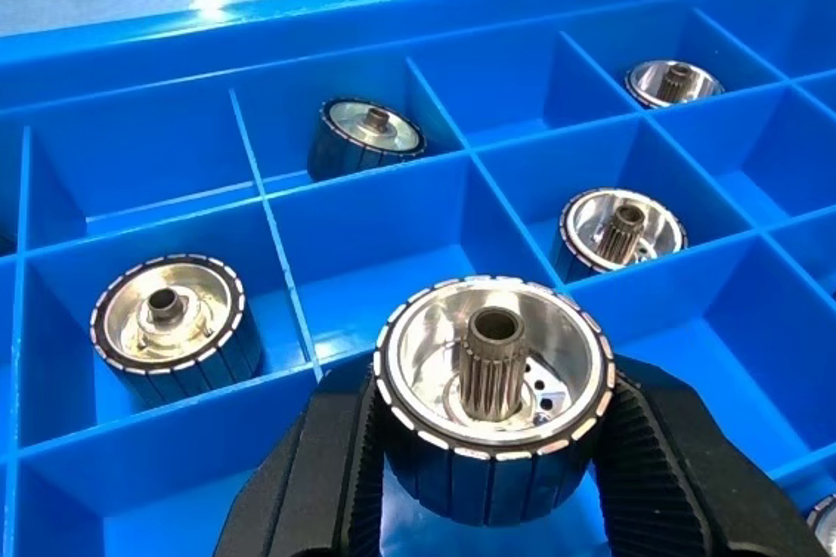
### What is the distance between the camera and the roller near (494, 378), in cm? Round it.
About 8 centimeters from the camera.

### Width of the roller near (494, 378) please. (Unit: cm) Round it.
Around 3 centimeters across.

